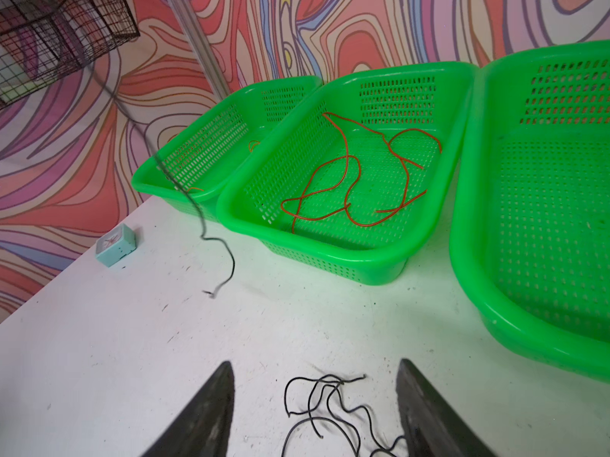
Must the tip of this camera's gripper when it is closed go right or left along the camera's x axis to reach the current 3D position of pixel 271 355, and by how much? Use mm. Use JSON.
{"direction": "left", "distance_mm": 38}

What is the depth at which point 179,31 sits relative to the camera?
65.9cm

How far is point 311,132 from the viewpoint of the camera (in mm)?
458

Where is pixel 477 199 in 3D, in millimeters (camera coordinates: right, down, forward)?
(138, -22, 201)

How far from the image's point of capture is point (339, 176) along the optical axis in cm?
44.0

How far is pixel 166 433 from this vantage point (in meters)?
0.066

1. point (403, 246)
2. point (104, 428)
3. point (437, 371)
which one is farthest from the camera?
point (104, 428)

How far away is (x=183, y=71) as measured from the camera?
68.8 centimetres

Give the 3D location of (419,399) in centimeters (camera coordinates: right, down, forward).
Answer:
(3.3, 4.6, 7.2)

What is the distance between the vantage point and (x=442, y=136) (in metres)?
0.418

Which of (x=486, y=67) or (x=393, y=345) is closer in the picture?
(x=393, y=345)

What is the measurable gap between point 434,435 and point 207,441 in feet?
0.200

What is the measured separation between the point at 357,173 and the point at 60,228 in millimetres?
648

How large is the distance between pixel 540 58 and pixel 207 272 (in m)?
0.525

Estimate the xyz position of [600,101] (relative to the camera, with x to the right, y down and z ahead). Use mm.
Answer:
(369, -149, 309)

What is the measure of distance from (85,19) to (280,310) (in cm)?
66.7

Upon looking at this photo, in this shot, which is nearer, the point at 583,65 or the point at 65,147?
the point at 583,65

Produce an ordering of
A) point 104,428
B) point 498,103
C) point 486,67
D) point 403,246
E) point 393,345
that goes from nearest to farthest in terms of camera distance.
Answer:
point 403,246, point 393,345, point 104,428, point 486,67, point 498,103

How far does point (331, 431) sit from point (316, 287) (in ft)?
0.450

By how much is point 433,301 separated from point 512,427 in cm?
10.4

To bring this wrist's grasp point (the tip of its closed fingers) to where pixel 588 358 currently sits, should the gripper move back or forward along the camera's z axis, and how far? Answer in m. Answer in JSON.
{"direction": "forward", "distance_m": 0.028}

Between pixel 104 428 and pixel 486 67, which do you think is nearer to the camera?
pixel 104 428

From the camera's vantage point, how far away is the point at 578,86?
0.312 metres

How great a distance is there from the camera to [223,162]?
611 mm

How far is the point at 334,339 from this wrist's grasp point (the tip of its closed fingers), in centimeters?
18.9

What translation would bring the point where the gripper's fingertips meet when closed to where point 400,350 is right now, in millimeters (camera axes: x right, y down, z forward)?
(91, 60, 150)

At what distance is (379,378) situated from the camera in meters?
0.235
